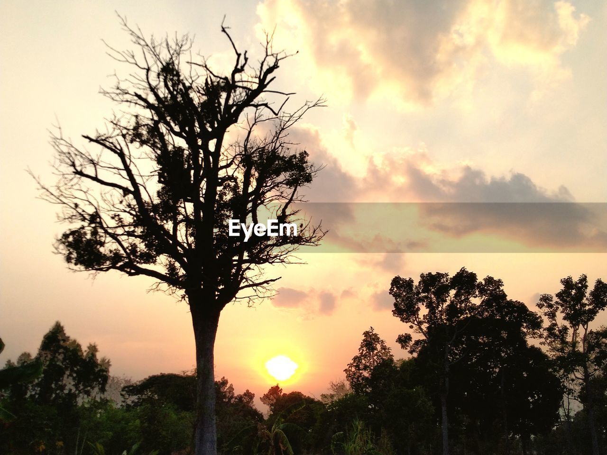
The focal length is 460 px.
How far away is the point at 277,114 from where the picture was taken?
18.6 m

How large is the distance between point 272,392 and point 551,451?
42.0 meters

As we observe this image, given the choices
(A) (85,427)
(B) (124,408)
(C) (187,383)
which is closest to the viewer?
(A) (85,427)

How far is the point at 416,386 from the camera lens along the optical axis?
144 ft

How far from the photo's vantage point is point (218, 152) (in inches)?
695

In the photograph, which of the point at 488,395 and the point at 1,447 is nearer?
the point at 1,447

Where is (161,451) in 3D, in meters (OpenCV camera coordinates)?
(-10.21, 16.14, 33.09)

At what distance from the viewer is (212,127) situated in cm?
1777

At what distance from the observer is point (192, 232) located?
17203 mm

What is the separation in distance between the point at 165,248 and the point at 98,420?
2546 cm

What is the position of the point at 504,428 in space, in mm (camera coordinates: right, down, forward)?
(20934, 20983, 48000)

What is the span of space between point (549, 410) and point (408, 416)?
57.5 feet

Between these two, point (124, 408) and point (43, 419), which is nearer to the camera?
point (43, 419)

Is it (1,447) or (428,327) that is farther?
(428,327)

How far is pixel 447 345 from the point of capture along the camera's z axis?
155 feet

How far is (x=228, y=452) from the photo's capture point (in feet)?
82.6

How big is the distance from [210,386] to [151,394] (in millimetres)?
33697

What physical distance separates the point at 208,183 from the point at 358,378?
35329mm

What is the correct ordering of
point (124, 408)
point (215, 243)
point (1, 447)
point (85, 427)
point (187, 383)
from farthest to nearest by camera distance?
point (187, 383), point (124, 408), point (85, 427), point (1, 447), point (215, 243)

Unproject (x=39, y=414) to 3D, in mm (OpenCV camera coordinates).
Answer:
(-17748, 12581, 30969)

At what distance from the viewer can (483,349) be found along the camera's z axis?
4984cm

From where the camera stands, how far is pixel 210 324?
16.7 meters

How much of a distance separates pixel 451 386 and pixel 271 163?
1613 inches
